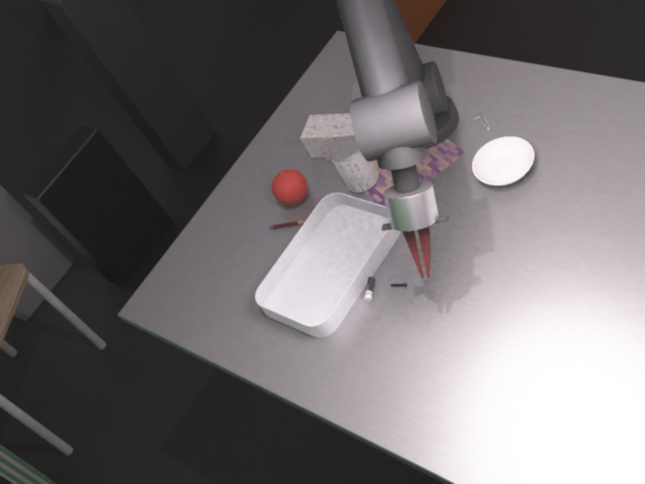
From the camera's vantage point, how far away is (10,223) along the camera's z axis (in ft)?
10.551

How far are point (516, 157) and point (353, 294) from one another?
17.22 inches

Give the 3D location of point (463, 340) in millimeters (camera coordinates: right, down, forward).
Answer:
(256, 179, 1701)

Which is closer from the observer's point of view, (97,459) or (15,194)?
(97,459)

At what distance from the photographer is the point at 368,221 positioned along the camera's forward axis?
1.959 metres

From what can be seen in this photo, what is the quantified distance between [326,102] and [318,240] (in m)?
0.425

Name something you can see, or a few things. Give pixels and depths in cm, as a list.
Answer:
- battery [369,289]: 183.7 cm
- can [353,164]: 194.9 cm

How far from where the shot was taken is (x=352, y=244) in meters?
1.939

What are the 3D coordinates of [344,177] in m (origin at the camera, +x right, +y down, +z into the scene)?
(0.047, -0.136, 1.991)

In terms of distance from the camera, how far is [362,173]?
1.974 m

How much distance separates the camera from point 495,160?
6.306ft

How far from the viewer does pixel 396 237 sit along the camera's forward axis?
190.0cm

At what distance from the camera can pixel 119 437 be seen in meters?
2.894

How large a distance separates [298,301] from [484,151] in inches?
19.32

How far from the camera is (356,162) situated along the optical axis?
1948 millimetres

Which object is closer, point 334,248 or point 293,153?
point 334,248

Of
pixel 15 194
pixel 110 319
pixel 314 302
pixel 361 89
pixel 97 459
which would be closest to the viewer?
pixel 361 89

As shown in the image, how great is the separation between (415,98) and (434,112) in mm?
475
